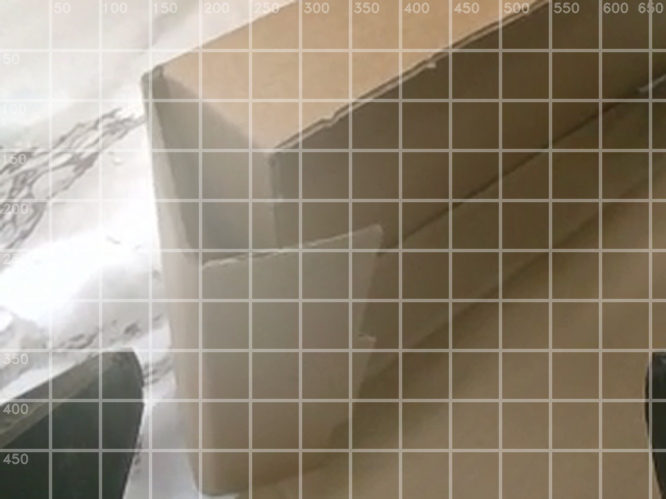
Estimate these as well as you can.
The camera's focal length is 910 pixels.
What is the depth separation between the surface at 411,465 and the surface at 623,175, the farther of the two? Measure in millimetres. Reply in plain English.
The surface at 623,175 is more remote from the camera than the surface at 411,465 by 60 mm.
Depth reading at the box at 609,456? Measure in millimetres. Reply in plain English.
The box at 609,456 sits 255 mm from the camera.
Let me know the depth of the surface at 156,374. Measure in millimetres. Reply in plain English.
The surface at 156,374 is at a depth of 259 mm.
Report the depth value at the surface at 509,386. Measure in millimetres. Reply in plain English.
The surface at 509,386 appears at a camera distance of 264 mm.
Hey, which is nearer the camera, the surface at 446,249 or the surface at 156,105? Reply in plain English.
Of the surface at 156,105 and the surface at 446,249, the one nearer the lens is the surface at 156,105.
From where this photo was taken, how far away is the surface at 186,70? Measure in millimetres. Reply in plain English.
Looking through the camera, the surface at 186,70 is about 143 mm away.
